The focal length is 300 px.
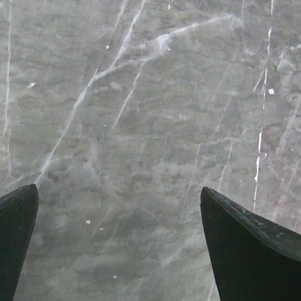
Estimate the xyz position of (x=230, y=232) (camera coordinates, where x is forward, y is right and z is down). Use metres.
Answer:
(0.108, 0.029, 0.030)

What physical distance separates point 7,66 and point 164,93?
0.115m

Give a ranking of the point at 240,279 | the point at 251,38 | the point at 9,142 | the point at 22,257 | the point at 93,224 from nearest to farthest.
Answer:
the point at 240,279, the point at 22,257, the point at 9,142, the point at 93,224, the point at 251,38

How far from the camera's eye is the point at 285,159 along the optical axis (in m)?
0.293

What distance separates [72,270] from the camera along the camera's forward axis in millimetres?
194

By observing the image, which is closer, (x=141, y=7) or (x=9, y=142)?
(x=9, y=142)

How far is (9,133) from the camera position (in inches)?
7.16

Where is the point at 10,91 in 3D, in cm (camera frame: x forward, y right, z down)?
(18.4, -8.9, -3.8)

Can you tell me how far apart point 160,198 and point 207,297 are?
0.093 meters

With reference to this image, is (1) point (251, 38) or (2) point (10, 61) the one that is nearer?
(2) point (10, 61)

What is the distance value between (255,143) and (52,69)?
0.186 meters

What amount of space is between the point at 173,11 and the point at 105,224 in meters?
0.177

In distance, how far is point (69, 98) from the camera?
20.2 cm

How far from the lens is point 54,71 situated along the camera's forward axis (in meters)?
0.198

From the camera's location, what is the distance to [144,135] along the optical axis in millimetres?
226

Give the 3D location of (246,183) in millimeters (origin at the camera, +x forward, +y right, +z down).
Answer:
(269, 85, 29)

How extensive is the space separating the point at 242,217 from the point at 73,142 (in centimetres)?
13.1

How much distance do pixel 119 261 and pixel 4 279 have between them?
11.3cm

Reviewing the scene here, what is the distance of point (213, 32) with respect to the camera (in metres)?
0.264

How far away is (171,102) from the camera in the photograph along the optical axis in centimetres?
23.9

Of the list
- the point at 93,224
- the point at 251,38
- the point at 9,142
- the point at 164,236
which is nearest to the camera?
the point at 9,142

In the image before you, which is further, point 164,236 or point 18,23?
point 164,236

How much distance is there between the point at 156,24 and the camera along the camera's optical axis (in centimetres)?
23.7
